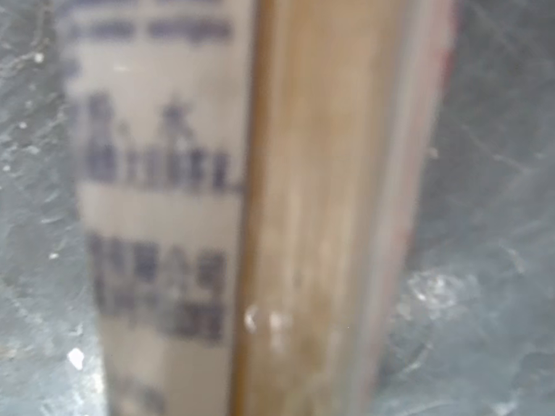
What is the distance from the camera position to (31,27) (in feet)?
0.284

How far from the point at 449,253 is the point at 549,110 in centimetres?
3.4

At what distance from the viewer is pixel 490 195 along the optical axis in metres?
0.100

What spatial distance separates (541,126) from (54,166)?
0.356ft

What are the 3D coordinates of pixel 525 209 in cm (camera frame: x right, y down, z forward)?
(5.2, 0.0, 10.1)

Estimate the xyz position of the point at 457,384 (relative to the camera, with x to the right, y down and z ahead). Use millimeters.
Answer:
(43, 41, 112)

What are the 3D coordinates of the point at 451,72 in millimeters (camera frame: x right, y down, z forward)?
(35, -26, 94)

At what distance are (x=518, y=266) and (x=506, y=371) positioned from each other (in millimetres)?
25

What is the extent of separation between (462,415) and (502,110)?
7.0 centimetres

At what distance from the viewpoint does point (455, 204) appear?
0.330 feet

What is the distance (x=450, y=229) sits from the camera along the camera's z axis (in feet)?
0.334

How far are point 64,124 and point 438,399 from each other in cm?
11.2

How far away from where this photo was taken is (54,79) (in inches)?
3.53

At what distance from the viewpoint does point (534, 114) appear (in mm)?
97

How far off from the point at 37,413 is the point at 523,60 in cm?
14.6

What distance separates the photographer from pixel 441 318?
0.107 m

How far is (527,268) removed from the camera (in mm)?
105

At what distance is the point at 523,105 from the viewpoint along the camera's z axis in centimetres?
9.6
